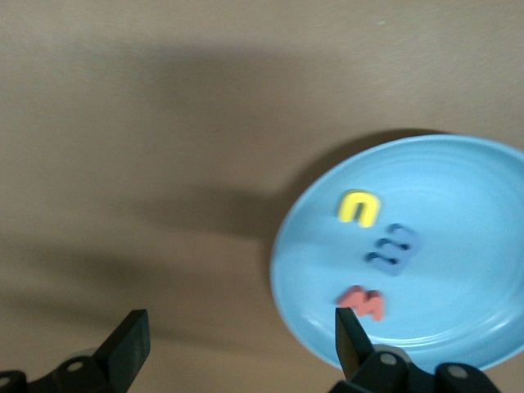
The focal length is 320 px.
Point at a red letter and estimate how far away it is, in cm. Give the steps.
Location: (363, 301)
Edges: (341, 295), (384, 308)
Apparent size = √((384 - 341)² + (308 - 295)²) = 45 px
Physical size ≈ 3.4 cm
Distance = focal length × physical size / apparent size = 320 × 3.4 / 45 = 24.2 cm
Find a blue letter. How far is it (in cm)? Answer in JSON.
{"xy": [393, 249], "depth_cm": 22.4}
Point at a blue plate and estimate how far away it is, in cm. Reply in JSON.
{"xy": [458, 187], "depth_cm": 21.0}
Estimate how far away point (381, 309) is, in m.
0.246
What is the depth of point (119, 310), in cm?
29.4
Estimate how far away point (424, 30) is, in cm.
18.3
